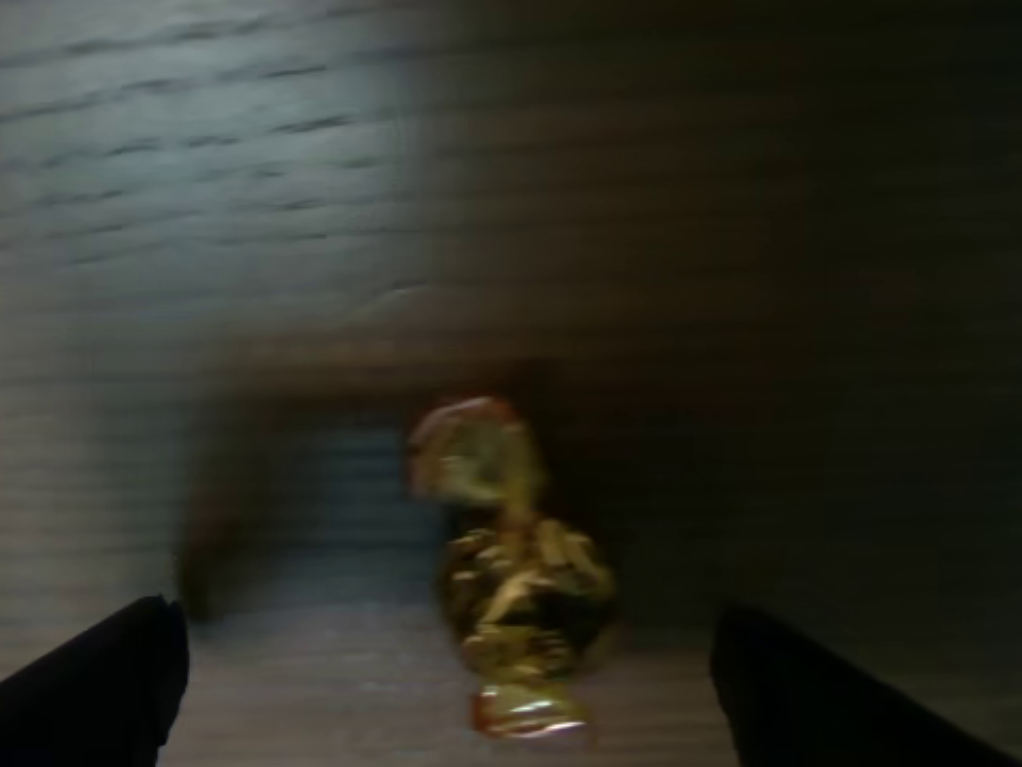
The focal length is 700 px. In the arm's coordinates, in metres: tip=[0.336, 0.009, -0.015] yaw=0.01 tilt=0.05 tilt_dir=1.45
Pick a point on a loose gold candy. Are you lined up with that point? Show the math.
Loose gold candy: at (505, 580)
Spot straight below the gripper: (460, 604)
Offset right in the picture ≈ 0.005 m
Offset up in the picture ≈ 0.016 m
Picture right, in the arm's axes = (cos(yaw), sin(yaw)) = (cos(0.01), sin(0.01)) = (1.000, 0.010)
Picture up, in the arm's axes = (-sin(yaw), cos(yaw)) = (-0.010, 1.000)
Move = offset right × picture right + offset up × picture up = 0.005 × (1.000, 0.010) + 0.016 × (-0.010, 1.000) = (0.005, 0.016) m
New position = tip + move = (0.336, 0.009) + (0.005, 0.016) = (0.341, 0.025) m
Distance to move = √(0.005² + 0.016²) = 0.017 m
Lined up (within 0.02 m)? 0.017 < 0.02, so yes
